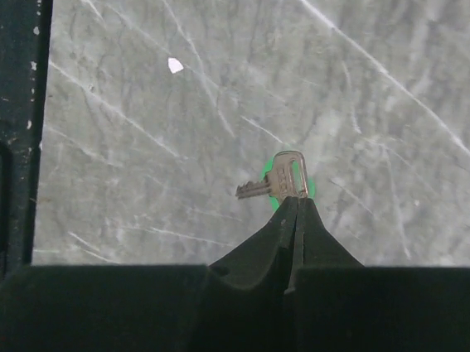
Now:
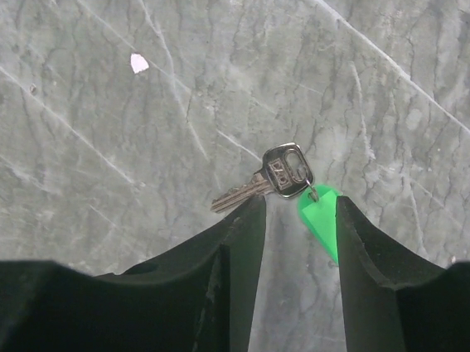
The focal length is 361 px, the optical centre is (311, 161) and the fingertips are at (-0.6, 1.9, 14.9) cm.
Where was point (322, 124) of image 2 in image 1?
[320, 109]
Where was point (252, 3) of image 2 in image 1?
[263, 16]
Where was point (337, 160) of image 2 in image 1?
[333, 135]
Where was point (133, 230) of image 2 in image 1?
[180, 190]
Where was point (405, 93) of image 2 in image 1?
[384, 84]
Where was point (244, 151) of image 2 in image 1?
[262, 130]
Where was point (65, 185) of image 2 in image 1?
[125, 160]
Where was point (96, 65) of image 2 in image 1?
[140, 67]
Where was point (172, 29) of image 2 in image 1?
[199, 37]
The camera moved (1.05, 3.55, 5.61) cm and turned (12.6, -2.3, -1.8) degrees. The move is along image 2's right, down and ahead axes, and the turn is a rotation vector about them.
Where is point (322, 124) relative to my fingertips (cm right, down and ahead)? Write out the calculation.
Same point in image 1: (320, 109)
Lens distortion: small
Without the rotation = (320, 109) rotated by (-12.6, 2.3, 1.8) degrees = (335, 189)
Parallax in y = 189 - 124 = 65 px
Pixels from centre = 189 - 161 = 28 px
Depth = (focal length * move down - pixels from centre * move ahead) / parallax = (361 * 3.55 - 28 * 5.61) / 65 = (1281.55 - 157.08) / 65 = 1124.47 / 65 = 17.3 cm
Right of the camera = (x - centre x) * depth / focal length = (322 - 311) * 17.3 / 361 = 0.5 cm
Down from the camera = (y - centre y) * depth / focal length = (124 - 161) * 17.3 / 361 = -1.8 cm
Offset = (right, down, depth) - fingertips = (0.5, -1.8, 17.3) - (-0.6, 1.9, 14.9) = (1.1, -3.7, 2.4) cm
Between the fingers? no
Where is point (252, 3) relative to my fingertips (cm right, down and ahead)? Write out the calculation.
Same point in image 1: (263, 16)
Lens distortion: small
Without the rotation = (263, 16) rotated by (-12.6, 2.3, 1.8) degrees = (283, 101)
Parallax in y = 101 - 3 = 98 px
Pixels from centre = 101 - 161 = -60 px
Depth = (focal length * move down - pixels from centre * move ahead) / parallax = (361 * 3.55 - (-60) * 5.61) / 98 = (1281.55 - (-336.6)) / 98 = 1618.15 / 98 = 16.5 cm
Right of the camera = (x - centre x) * depth / focal length = (252 - 311) * 16.5 / 361 = -2.7 cm
Down from the camera = (y - centre y) * depth / focal length = (3 - 161) * 16.5 / 361 = -7.2 cm
Offset = (right, down, depth) - fingertips = (-2.7, -7.2, 16.5) - (-0.6, 1.9, 14.9) = (-2.1, -9.1, 1.6) cm
Between the fingers? no
